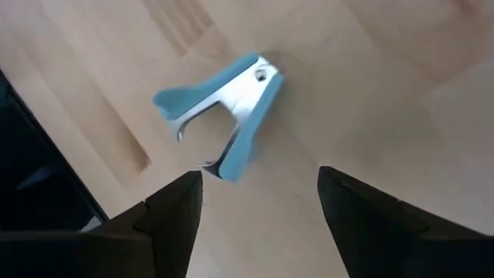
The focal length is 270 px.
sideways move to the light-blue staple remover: Left 7 millimetres.
